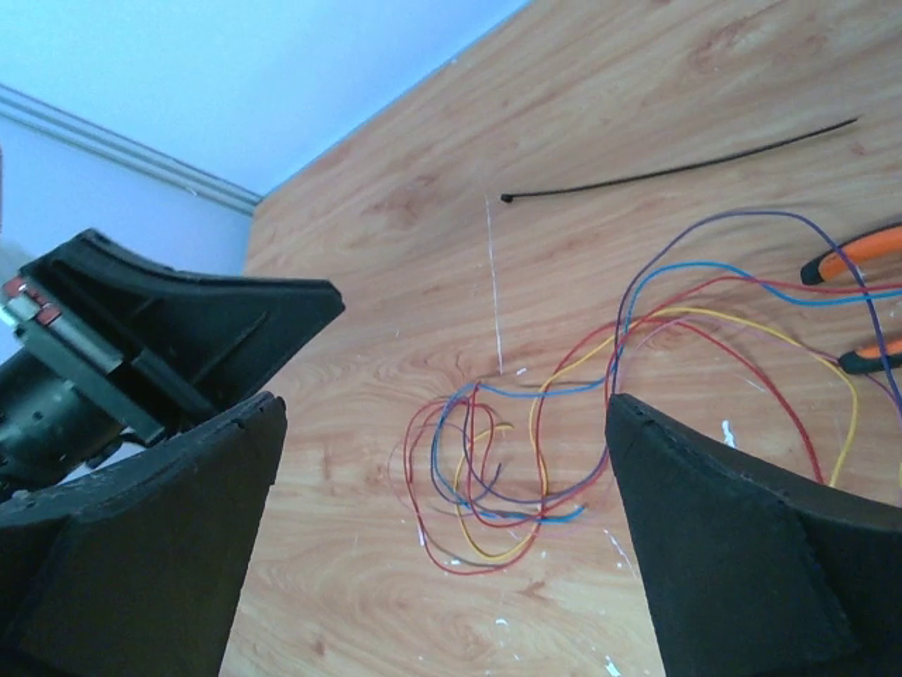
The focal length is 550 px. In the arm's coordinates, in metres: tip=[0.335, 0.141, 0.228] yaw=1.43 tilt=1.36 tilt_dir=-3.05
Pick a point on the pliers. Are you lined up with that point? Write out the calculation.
Pliers: at (878, 243)
Spot straight below the gripper: (732, 479)
Offset right in the picture ≈ 0.091 m
Offset up in the picture ≈ 0.095 m
Picture right, in the arm's axes = (cos(yaw), sin(yaw)) = (cos(1.43), sin(1.43)) = (0.140, 0.990)
Picture up, in the arm's axes = (-sin(yaw), cos(yaw)) = (-0.990, 0.140)
Move = offset right × picture right + offset up × picture up = 0.091 × (0.140, 0.990) + 0.095 × (-0.990, 0.140) = (-0.081, 0.103) m
Target = tip + move = (0.335, 0.141) + (-0.081, 0.103) = (0.254, 0.244) m
Length of the move = √((-0.081)² + 0.103²) = 0.131 m
Lined up (within 0.02 m)? 0.131 ≥ 0.02, so no
